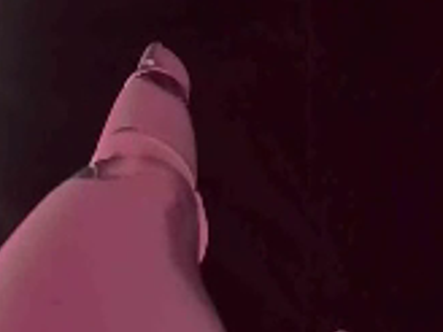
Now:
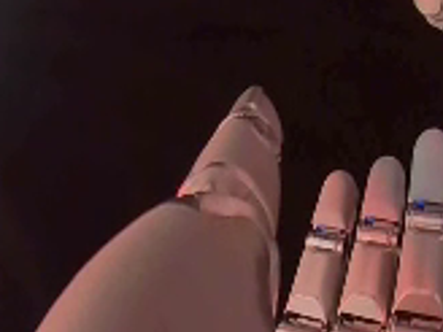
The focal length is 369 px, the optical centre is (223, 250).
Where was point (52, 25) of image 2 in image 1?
[51, 40]
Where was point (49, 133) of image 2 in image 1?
[70, 152]
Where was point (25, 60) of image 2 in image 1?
[32, 82]
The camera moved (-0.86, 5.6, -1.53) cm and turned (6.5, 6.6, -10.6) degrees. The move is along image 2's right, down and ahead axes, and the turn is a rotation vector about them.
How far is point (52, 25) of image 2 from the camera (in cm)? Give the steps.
Same point in image 1: (51, 40)
Lens distortion: too large to triangulate
Depth by eye: about 89.5 cm
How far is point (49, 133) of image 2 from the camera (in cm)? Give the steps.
Same point in image 1: (70, 152)
Lens distortion: too large to triangulate
Depth by eye: about 80.5 cm
